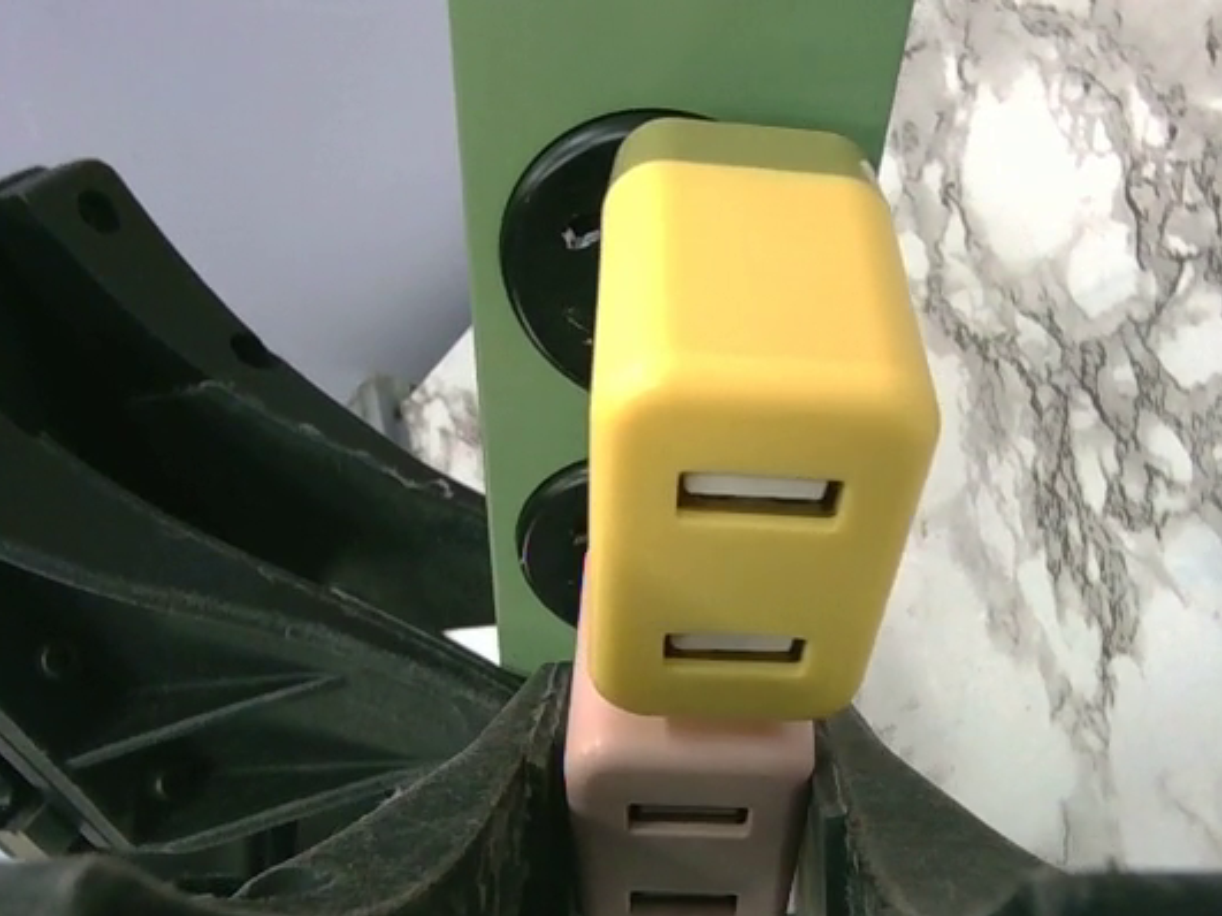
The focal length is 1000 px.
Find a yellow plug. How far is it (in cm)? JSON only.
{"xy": [762, 392], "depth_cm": 7.2}
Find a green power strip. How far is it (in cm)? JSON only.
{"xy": [578, 67], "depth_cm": 9.9}
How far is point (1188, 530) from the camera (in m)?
0.283
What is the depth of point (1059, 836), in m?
0.287
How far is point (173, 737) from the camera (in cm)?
16.4
